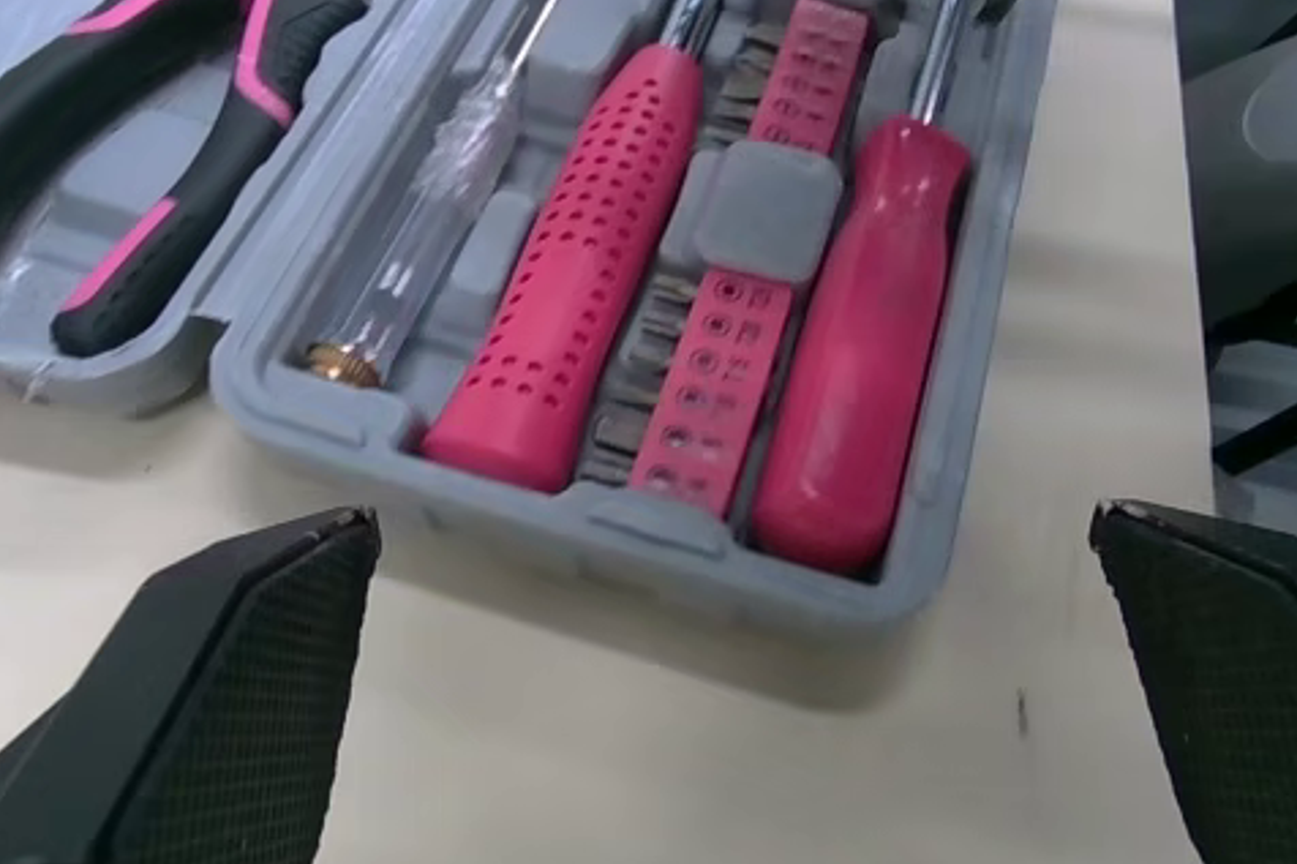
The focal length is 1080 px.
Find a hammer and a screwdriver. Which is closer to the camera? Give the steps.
Hammer: pixel (510, 421), depth ≈ 17.0 cm
Screwdriver: pixel (450, 189), depth ≈ 19.5 cm
Depths: 17.0 < 19.5
Closer to the camera: hammer
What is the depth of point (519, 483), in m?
0.17
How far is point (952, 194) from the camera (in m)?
0.19
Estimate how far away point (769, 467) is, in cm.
17.0
